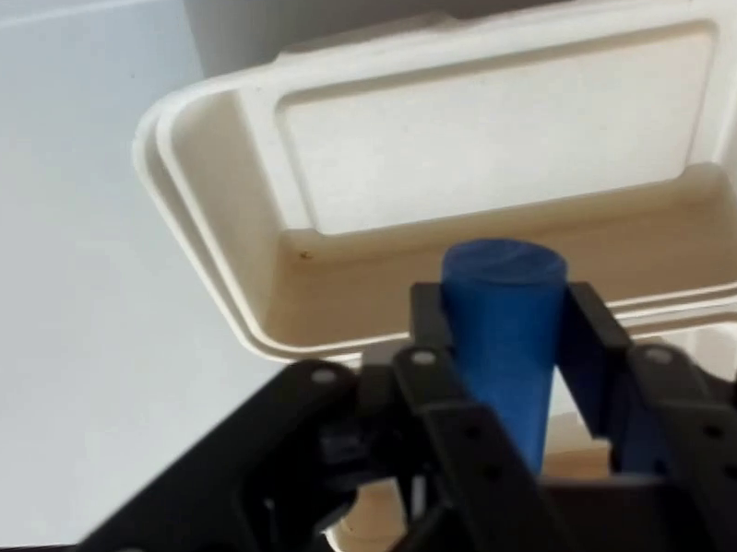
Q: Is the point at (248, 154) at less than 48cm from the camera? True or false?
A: true
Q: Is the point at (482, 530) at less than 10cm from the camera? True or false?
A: true
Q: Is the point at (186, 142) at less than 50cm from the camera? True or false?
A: true
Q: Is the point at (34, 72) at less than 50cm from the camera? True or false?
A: true
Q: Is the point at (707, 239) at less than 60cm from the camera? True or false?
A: true
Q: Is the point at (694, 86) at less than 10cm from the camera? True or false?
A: false
